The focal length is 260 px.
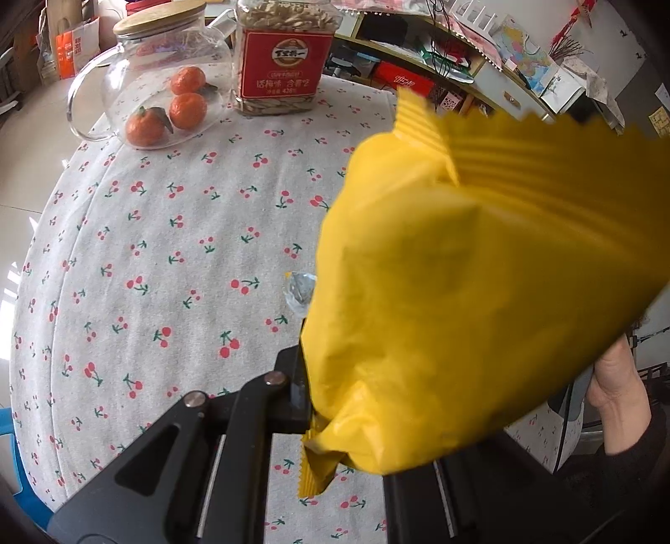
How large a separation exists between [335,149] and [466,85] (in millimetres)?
1084

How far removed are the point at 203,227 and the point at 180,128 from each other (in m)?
0.115

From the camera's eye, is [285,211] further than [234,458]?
Yes

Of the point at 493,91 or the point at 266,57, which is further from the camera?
the point at 493,91

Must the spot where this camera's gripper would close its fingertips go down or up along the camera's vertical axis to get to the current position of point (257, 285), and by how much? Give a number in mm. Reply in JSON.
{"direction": "up", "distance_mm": 20}

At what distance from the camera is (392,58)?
820 millimetres

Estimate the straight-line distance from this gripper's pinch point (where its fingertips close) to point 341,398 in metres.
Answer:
0.073

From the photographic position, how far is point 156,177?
0.576ft

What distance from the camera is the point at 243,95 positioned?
202 millimetres

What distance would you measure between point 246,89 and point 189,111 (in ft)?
0.187

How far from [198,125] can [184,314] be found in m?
0.180

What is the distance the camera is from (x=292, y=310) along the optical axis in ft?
0.544

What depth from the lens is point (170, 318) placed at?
5.63 inches

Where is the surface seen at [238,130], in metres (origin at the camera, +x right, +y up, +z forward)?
(-0.082, 0.127, 0.214)

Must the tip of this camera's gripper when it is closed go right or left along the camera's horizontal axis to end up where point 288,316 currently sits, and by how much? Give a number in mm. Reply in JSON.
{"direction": "left", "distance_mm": 23}

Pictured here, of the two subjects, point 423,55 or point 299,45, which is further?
point 423,55

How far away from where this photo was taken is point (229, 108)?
0.735ft

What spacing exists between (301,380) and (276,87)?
0.804 feet

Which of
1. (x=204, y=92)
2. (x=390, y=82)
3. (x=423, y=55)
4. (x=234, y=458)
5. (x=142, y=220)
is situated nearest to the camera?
(x=234, y=458)

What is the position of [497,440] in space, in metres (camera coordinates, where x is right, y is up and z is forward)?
(0.044, -0.045, 0.042)

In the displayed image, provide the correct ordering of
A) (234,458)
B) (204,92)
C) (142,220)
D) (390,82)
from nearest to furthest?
(234,458) < (142,220) < (204,92) < (390,82)

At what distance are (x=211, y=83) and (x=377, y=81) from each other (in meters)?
0.989

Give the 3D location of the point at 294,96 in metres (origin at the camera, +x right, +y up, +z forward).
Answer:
(-0.031, 0.169, 0.222)

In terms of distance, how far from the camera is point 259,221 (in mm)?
185

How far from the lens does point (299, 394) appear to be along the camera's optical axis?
0.071 m

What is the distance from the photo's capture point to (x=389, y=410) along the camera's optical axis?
0.046 meters

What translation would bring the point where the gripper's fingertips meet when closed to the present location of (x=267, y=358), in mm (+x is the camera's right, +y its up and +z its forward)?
(-35, -25, 21)
